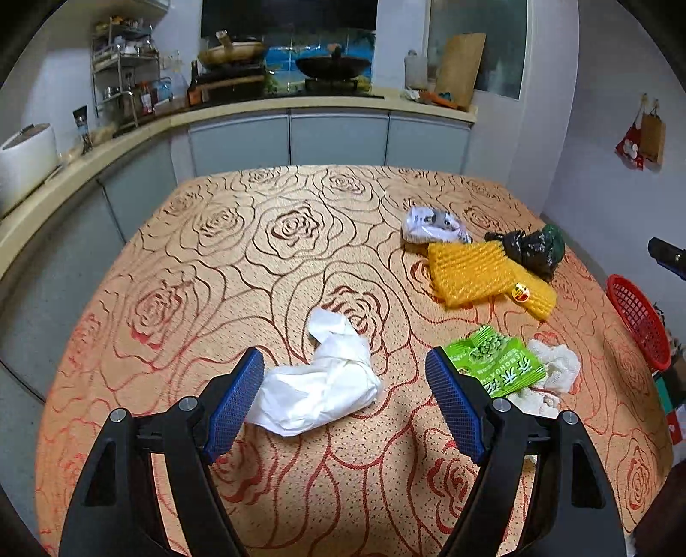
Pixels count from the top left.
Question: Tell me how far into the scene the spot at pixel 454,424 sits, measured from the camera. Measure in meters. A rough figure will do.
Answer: About 0.08 meters from the camera.

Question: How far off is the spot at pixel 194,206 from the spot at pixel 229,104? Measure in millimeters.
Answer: 624 millimeters

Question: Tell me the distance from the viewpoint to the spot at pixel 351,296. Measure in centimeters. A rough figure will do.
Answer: 22 centimeters from the camera.

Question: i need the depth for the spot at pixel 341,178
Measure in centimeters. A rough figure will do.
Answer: 41 centimeters.

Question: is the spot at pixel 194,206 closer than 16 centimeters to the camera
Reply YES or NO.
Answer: NO

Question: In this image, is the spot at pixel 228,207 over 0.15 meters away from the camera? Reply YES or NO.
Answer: YES

